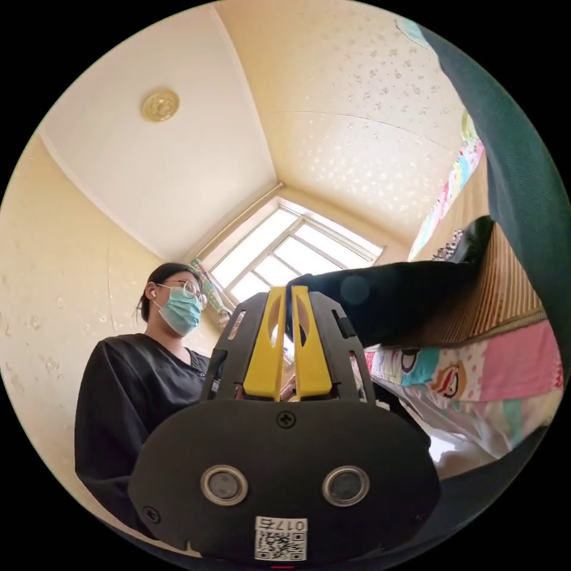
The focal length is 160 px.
The distance between the lens and point <172, 216> is 7.5 feet.
When point <306, 201> and point <319, 171> are compared by distance to the camera, the closer is point <319, 171>.
Depth-wise, point <291, 261> exceeds point <371, 199> by 2.7 feet.
Taking depth into account, point <371, 199> and point <386, 216> are 1.2 feet apart.
The estimated depth of point <379, 237> from the camera is 8.1 feet.
